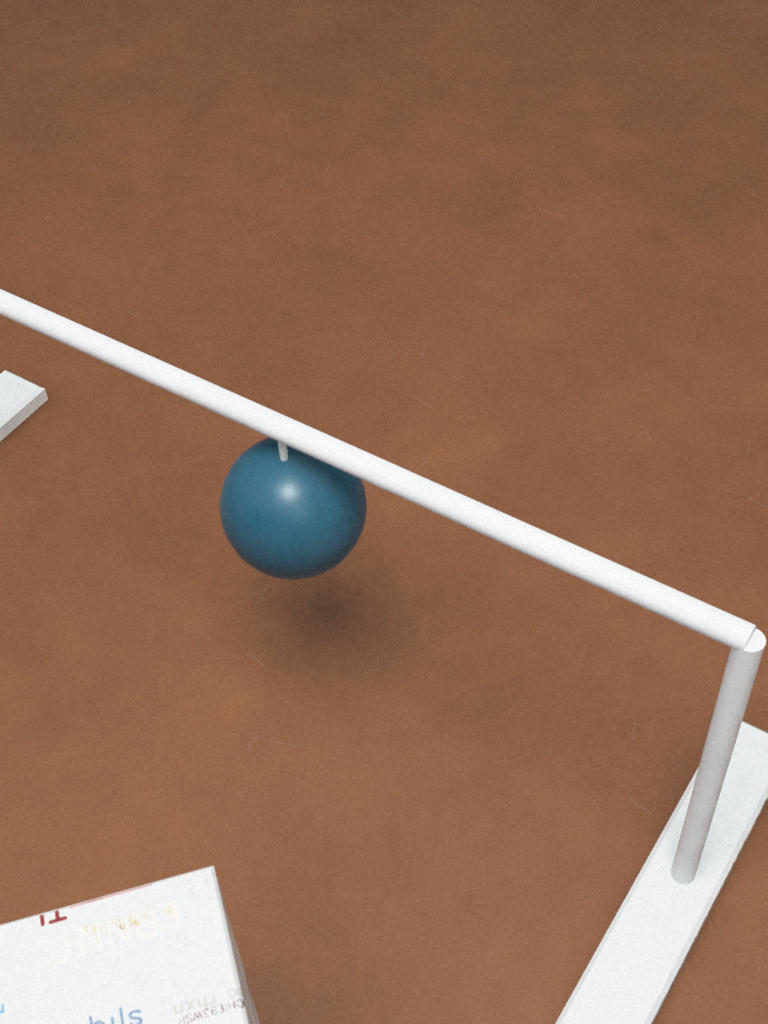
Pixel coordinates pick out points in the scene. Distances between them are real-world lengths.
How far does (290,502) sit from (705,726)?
0.227 metres

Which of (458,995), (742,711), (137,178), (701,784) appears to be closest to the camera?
(742,711)

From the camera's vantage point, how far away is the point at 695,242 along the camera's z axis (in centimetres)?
81.6

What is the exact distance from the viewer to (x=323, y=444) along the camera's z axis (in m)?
0.470

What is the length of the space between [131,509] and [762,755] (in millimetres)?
333

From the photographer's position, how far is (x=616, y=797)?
0.570 meters

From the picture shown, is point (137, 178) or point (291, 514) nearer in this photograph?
point (291, 514)

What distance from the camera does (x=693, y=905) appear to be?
52.4 centimetres

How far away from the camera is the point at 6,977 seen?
287 millimetres

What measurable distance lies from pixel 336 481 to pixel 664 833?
0.201 metres

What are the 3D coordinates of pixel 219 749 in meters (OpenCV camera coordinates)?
(-0.073, 0.106, 0.593)

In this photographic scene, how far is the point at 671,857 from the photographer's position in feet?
1.765

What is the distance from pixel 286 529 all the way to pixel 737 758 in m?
0.224

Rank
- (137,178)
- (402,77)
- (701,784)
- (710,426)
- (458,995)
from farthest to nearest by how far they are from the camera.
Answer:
(402,77) → (137,178) → (710,426) → (458,995) → (701,784)

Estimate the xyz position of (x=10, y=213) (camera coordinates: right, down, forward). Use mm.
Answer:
(-241, -193, 863)

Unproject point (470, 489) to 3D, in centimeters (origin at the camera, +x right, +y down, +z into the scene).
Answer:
(4.5, -1.2, 69.0)

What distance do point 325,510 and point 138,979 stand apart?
0.231 metres

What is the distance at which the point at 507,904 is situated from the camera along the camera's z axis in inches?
21.27

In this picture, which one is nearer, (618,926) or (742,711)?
(742,711)

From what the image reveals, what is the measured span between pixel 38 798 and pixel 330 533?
195 mm

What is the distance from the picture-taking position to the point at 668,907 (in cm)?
52.4

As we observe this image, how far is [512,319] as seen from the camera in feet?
2.546

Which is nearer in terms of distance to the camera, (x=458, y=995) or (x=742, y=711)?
(x=742, y=711)
